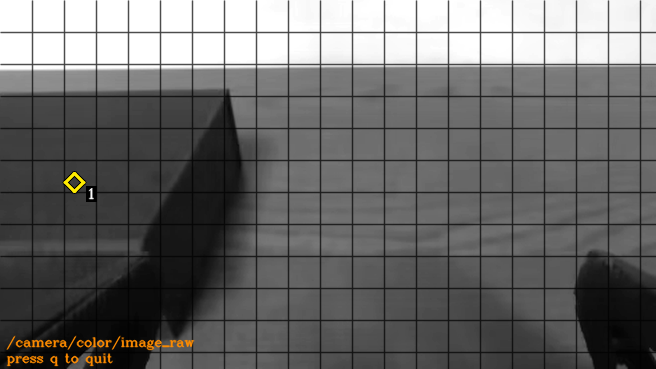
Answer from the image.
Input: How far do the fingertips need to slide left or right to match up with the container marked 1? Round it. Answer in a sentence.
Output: My estimate is 18 centimetres left.
